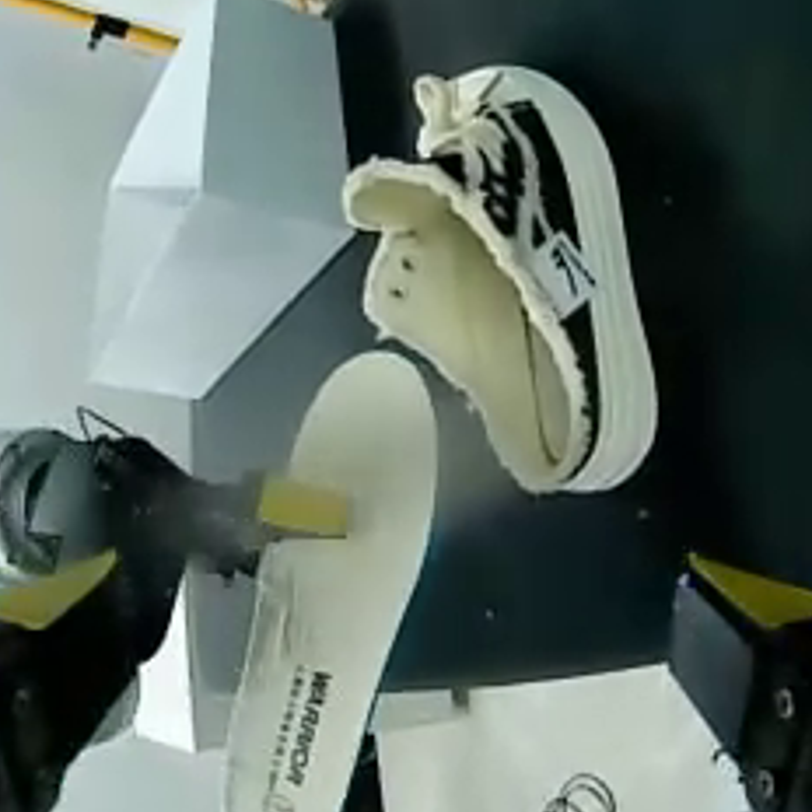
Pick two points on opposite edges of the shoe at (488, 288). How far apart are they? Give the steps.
Actual size ≈ 13.7 cm
Edges: (368, 312), (629, 261)
Apparent size = √((629 − 368)² + (312 − 261)²) = 266 px
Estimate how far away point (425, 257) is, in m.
0.380
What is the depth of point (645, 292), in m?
0.358
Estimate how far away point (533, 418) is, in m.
0.362
